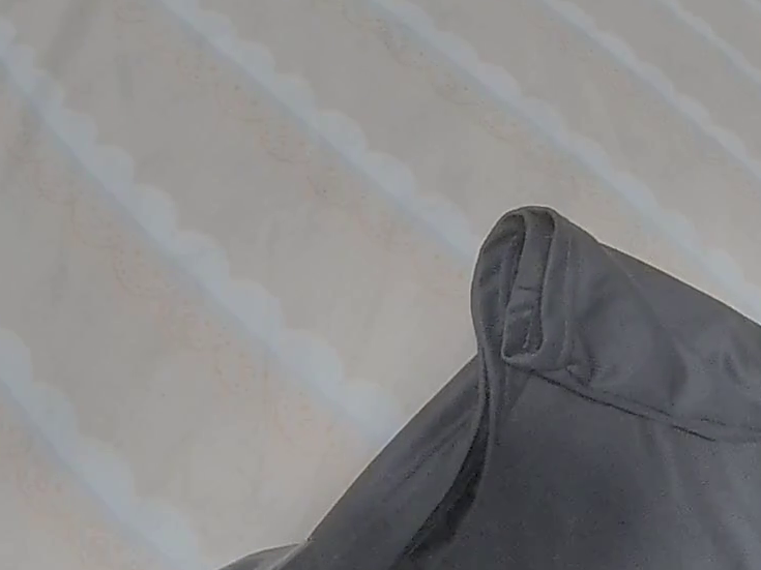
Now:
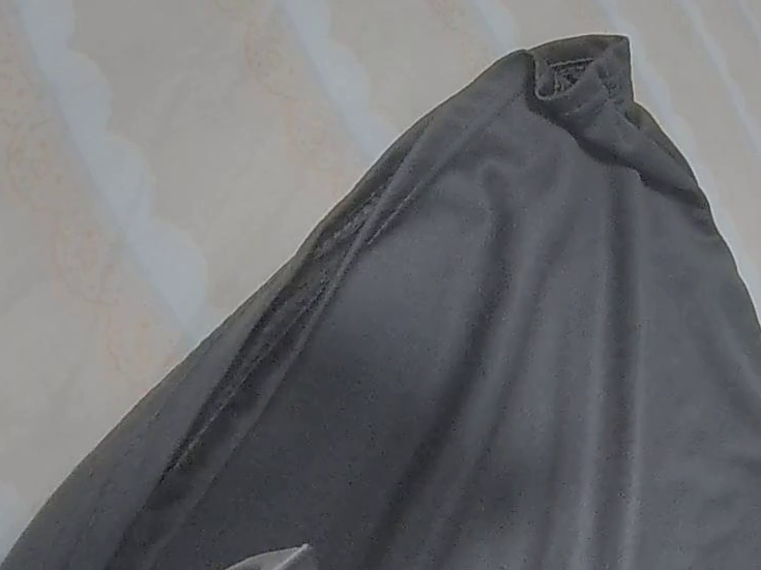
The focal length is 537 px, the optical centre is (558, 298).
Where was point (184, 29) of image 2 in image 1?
[260, 185]
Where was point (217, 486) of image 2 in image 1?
[393, 513]
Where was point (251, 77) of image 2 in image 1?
[322, 202]
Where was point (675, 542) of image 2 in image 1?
out of view
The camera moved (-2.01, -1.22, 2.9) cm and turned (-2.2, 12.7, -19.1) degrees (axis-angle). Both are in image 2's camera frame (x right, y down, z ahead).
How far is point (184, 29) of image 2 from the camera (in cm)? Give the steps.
Match in image 1: (260, 185)
Lens distortion: too large to triangulate
Depth by eye ~ 13.3 cm
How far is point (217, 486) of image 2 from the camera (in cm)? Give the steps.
Match in image 1: (393, 513)
Lens distortion: too large to triangulate
Depth by eye ~ 12.3 cm
